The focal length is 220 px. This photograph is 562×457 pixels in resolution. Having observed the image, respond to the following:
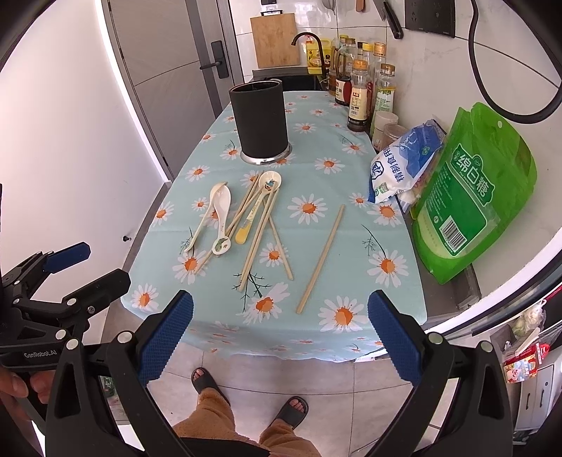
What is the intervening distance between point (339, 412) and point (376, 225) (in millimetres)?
995

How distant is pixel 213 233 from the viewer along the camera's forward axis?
0.346m

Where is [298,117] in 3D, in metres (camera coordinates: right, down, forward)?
(0.058, -0.356, 0.592)

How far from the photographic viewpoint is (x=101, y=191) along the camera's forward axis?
1119 millimetres

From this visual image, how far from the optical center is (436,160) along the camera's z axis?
9.57 inches

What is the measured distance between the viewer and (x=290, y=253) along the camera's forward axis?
30.7cm

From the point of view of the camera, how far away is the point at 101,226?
114.0 centimetres

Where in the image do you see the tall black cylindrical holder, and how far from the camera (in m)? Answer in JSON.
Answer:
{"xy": [258, 121], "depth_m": 0.375}

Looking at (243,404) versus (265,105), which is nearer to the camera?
(265,105)

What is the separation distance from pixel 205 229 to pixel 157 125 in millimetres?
1593

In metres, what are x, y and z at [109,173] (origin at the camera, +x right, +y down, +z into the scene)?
(-1.241, -0.440, 1.167)

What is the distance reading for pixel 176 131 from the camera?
1453 millimetres

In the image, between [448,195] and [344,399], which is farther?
[344,399]

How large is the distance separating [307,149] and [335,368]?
996mm

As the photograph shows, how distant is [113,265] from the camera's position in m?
1.260

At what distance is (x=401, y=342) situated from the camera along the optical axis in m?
0.068

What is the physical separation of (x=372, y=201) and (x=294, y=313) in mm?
232

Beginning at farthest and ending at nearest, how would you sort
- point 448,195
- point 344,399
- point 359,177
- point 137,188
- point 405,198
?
1. point 137,188
2. point 344,399
3. point 359,177
4. point 405,198
5. point 448,195
